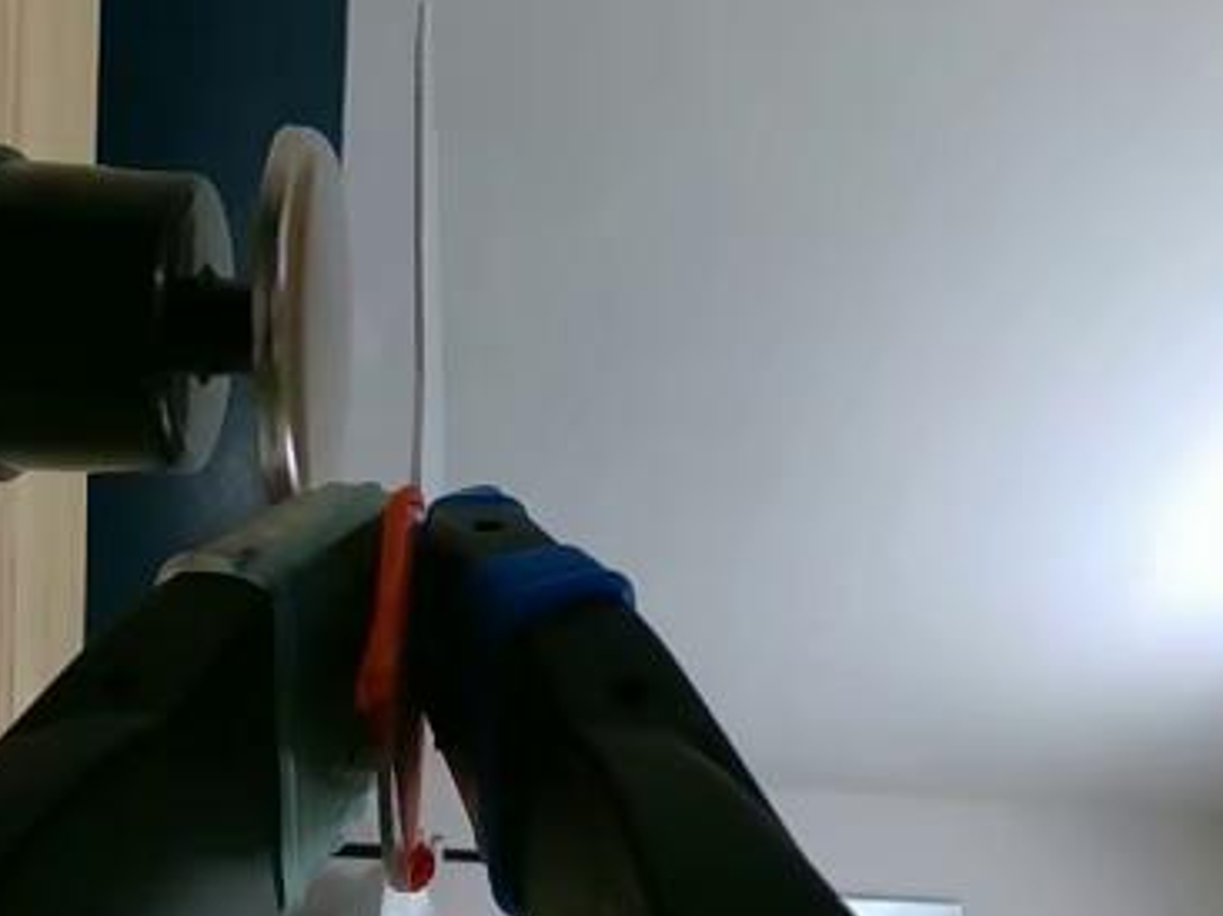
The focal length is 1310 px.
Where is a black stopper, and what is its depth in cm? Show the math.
Position in the image: (95, 319)
Edges: (93, 168), (93, 469)
Size in the image = 469 − 168 = 301 px
Actual size ≈ 3.4 cm
Depth = focal length × actual size / size in the image = 1310 × 3.4 / 301 = 14.8 cm
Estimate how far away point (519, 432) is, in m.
1.551
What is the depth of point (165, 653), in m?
0.094
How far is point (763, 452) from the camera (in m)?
1.559
